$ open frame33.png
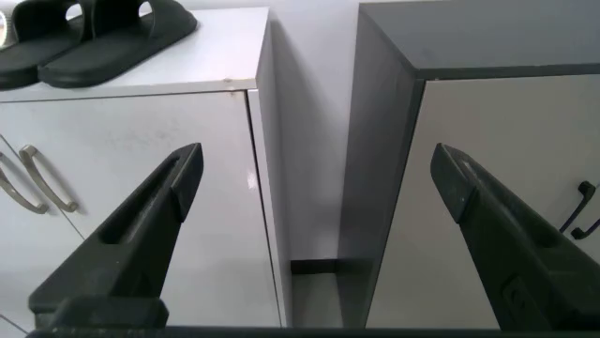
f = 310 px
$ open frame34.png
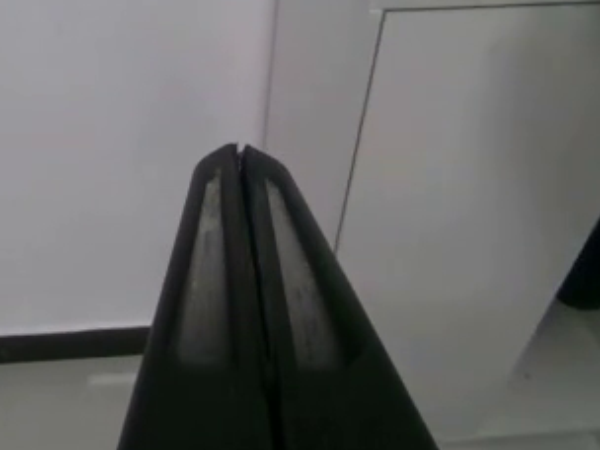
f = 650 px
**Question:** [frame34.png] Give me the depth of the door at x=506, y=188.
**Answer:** 488 mm

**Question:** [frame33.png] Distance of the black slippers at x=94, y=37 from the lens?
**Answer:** 346 mm

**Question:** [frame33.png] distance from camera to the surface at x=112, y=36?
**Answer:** 344 mm

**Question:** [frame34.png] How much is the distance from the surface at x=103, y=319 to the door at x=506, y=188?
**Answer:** 525 mm

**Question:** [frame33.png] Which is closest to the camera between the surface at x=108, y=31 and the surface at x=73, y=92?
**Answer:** the surface at x=73, y=92

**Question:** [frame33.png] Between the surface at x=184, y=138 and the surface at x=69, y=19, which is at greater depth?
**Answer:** the surface at x=69, y=19

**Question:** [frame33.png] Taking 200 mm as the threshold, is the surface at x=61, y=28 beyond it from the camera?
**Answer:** yes

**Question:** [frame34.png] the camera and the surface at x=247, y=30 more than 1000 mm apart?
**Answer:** no

